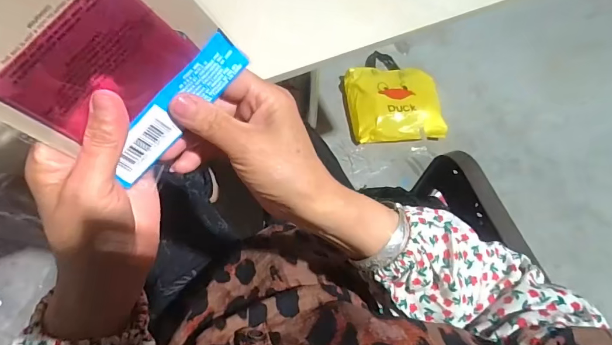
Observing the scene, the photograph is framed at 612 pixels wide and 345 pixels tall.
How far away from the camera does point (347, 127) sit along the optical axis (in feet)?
4.405

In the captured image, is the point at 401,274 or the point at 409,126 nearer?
the point at 401,274

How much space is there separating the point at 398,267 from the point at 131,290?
188mm

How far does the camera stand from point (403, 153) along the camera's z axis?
130.0 centimetres

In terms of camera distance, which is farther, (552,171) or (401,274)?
(552,171)

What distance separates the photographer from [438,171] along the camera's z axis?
1.914ft

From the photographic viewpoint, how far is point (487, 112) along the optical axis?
4.596ft

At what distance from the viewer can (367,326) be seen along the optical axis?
0.865ft

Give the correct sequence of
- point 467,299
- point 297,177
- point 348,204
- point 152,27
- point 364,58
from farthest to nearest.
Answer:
1. point 364,58
2. point 467,299
3. point 348,204
4. point 297,177
5. point 152,27

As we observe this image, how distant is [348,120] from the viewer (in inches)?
53.16

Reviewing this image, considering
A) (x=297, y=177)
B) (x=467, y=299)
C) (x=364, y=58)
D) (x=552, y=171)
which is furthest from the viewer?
(x=364, y=58)

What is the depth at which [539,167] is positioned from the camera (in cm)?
123.8

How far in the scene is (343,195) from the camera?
26.5 cm

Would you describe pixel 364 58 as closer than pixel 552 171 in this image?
No

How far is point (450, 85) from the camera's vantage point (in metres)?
1.483

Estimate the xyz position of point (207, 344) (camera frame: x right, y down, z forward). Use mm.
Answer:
(-76, 134, 305)

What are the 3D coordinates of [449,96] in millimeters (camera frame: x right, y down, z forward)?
(590, -311, 1493)

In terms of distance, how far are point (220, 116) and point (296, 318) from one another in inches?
6.94

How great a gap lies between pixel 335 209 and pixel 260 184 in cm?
5.6

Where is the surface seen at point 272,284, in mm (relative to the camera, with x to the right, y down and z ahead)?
(-31, 104, 358)

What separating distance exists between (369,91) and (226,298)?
42.25 inches

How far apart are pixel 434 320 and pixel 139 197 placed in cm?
24.1

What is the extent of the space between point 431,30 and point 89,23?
1.454m
